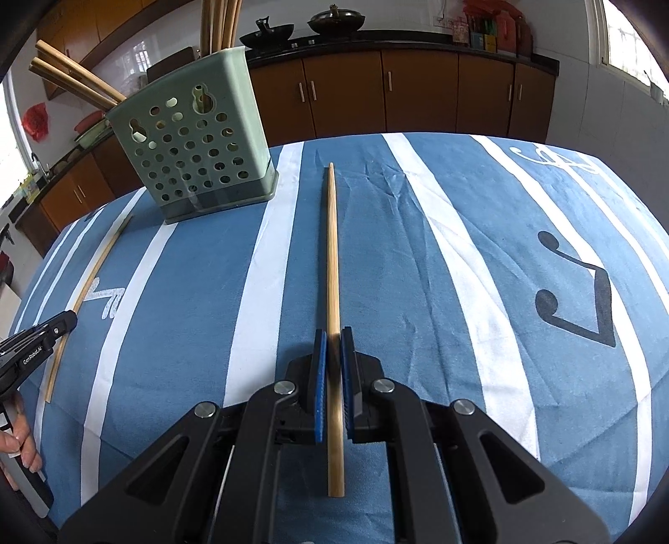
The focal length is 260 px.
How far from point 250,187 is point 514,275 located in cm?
22.4

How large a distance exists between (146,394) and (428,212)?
240mm

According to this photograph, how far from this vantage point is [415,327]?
0.130m

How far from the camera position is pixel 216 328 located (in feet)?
0.476

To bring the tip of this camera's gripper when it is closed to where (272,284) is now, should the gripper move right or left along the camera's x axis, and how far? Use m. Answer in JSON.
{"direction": "left", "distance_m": 0.041}

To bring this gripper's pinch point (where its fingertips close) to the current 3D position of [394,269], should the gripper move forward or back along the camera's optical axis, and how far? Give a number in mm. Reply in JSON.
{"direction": "forward", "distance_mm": 28}

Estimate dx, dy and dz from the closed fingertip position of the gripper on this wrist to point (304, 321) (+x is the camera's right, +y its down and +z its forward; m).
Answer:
(-0.018, -0.009, 0.013)

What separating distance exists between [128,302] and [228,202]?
0.133 metres

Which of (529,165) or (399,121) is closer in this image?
(529,165)

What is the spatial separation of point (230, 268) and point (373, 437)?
151 mm

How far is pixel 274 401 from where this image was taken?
0.071 metres

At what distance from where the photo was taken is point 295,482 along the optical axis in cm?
8.6

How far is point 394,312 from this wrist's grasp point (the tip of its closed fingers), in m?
0.036

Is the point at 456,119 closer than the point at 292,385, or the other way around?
the point at 292,385

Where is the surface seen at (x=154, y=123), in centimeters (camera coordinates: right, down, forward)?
(-15.0, -12.3, 14.9)

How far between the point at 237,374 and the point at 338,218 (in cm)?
13.2

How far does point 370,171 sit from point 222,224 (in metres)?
0.149

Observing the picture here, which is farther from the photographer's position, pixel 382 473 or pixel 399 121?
pixel 399 121

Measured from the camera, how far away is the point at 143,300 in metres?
0.169

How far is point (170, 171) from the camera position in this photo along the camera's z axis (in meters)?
0.190

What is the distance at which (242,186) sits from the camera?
215 mm

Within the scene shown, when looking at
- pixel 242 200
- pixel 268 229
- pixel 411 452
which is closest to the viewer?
pixel 411 452

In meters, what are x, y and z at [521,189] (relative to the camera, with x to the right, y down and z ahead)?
(0.191, -0.084, 0.203)

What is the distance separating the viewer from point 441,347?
12.1cm

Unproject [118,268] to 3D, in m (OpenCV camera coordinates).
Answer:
(-0.228, -0.004, 0.203)

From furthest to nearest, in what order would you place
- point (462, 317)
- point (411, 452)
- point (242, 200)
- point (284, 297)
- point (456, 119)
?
point (456, 119) → point (242, 200) → point (284, 297) → point (462, 317) → point (411, 452)

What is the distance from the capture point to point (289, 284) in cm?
16.0
